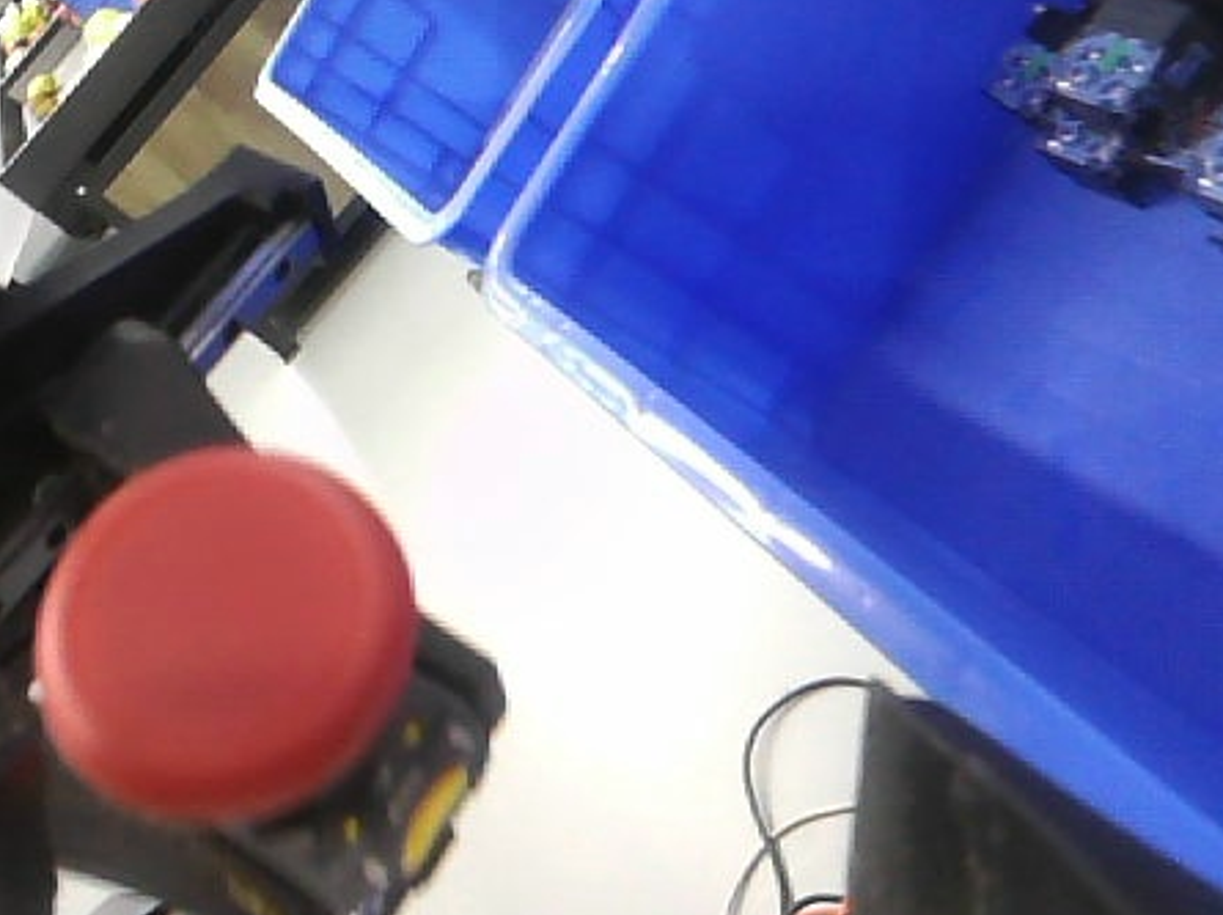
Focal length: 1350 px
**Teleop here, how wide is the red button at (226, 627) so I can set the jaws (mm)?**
My estimate is 37 millimetres.

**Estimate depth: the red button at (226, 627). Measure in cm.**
That's 13.1 centimetres.

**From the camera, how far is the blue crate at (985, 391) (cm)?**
That's 49.2 centimetres.

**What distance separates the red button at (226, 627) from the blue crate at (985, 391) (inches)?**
Straight line: 16.8 inches.

